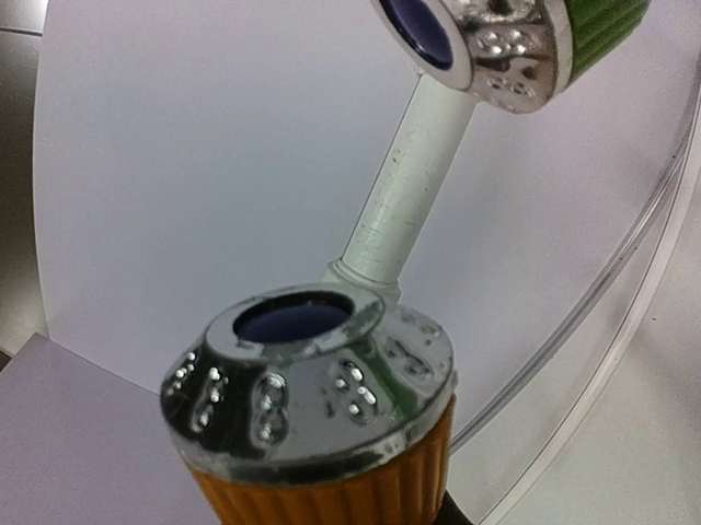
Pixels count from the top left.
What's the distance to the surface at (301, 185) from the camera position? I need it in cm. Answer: It's roughly 47.2 centimeters from the lens.
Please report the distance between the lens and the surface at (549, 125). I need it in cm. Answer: About 39.8 centimeters.
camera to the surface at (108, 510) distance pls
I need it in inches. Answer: Approximately 19.5 inches.
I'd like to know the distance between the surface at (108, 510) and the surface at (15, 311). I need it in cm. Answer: I get 58.1 centimeters.
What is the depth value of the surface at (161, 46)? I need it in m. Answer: 0.386 meters, roughly.
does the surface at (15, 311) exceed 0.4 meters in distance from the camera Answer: Yes.
